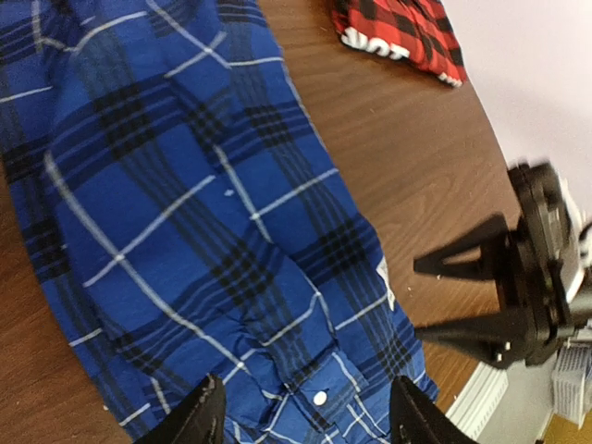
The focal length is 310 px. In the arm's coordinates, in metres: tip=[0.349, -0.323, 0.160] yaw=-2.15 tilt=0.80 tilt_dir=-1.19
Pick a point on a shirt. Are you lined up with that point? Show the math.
Shirt: at (200, 242)
Going straight down, the gripper lands at: (211, 337)
Error right in the picture ≈ -0.016 m
Error up in the picture ≈ 0.064 m
Picture right, in the arm's axes = (cos(yaw), sin(yaw)) = (cos(-2.15), sin(-2.15)) = (-0.547, -0.837)
Picture up, in the arm's axes = (-sin(yaw), cos(yaw)) = (0.837, -0.547)
Move = error right × picture right + error up × picture up = -0.016 × (-0.547, -0.837) + 0.064 × (0.837, -0.547) = (0.062, -0.022) m
Goal = tip + move = (0.349, -0.323) + (0.062, -0.022) = (0.411, -0.345) m
Length of the move = √(0.062² + (-0.022)²) = 0.066 m
Lined up (within 0.02 m)? 0.066 ≥ 0.02, so no
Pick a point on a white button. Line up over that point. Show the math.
White button: at (319, 400)
Going straight down, the gripper lands at: (211, 337)
Error right in the picture ≈ 0.090 m
Error up in the picture ≈ -0.058 m
Picture right, in the arm's axes = (cos(yaw), sin(yaw)) = (cos(-2.15), sin(-2.15)) = (-0.547, -0.837)
Picture up, in the arm's axes = (-sin(yaw), cos(yaw)) = (0.837, -0.547)
Move = error right × picture right + error up × picture up = 0.090 × (-0.547, -0.837) + (-0.058) × (0.837, -0.547) = (-0.098, -0.044) m
Goal = tip + move = (0.349, -0.323) + (-0.098, -0.044) = (0.251, -0.367) m
Length of the move = √((-0.098)² + (-0.044)²) = 0.107 m
Lined up already (within 0.02 m)? 0.107 ≥ 0.02, so no
